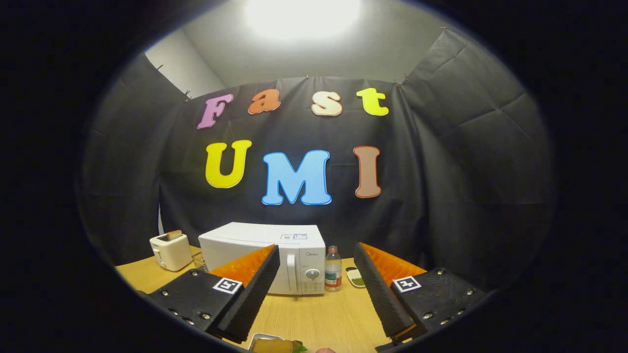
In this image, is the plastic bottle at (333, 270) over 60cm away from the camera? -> no
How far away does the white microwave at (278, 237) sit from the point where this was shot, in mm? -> 468mm
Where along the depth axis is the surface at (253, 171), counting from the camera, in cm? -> 79.8cm
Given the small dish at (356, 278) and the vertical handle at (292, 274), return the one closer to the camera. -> the vertical handle
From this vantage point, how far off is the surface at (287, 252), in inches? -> 15.2in
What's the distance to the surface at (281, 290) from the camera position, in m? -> 0.380m
